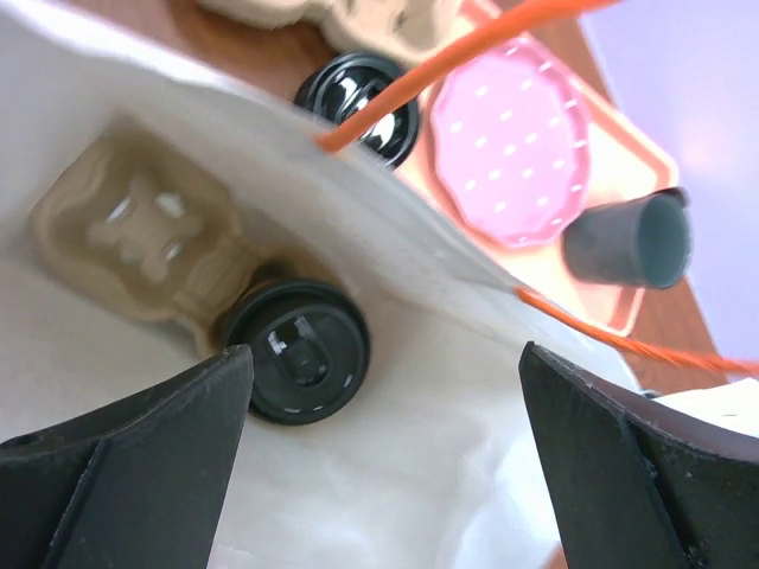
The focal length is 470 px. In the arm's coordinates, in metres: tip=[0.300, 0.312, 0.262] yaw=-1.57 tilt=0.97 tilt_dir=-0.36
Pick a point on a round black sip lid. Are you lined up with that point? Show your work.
Round black sip lid: pixel (304, 331)
Spot straight below the gripper: (287, 326)
Offset right in the picture ≈ 0.010 m
Offset up in the picture ≈ -0.003 m
Picture right, in the arm's axes = (cos(yaw), sin(yaw)) = (cos(-1.57), sin(-1.57)) = (0.001, -1.000)
Picture up, in the arm's axes = (-sin(yaw), cos(yaw)) = (1.000, 0.001)
Move = offset right × picture right + offset up × picture up = 0.010 × (0.001, -1.000) + (-0.003) × (1.000, 0.001) = (-0.003, -0.010) m
Target = tip + move = (0.300, 0.312) + (-0.003, -0.010) = (0.297, 0.302) m
Distance to move = √((-0.003)² + (-0.010)²) = 0.010 m
Lined up (within 0.02 m)? 0.010 < 0.02, so yes
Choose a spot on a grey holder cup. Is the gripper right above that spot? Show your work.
Grey holder cup: pixel (631, 243)
Spot straight below the gripper: (287, 326)
Offset right in the picture ≈ 0.327 m
Offset up in the picture ≈ 0.064 m
Picture right, in the arm's axes = (cos(yaw), sin(yaw)) = (cos(-1.57), sin(-1.57)) = (0.001, -1.000)
Picture up, in the arm's axes = (-sin(yaw), cos(yaw)) = (1.000, 0.001)
Move = offset right × picture right + offset up × picture up = 0.327 × (0.001, -1.000) + 0.064 × (1.000, 0.001) = (0.064, -0.327) m
Target = tip + move = (0.300, 0.312) + (0.064, -0.327) = (0.364, -0.015) m
Distance to move = √(0.064² + (-0.327)²) = 0.333 m
Lined up (within 0.02 m)? 0.333 ≥ 0.02, so no
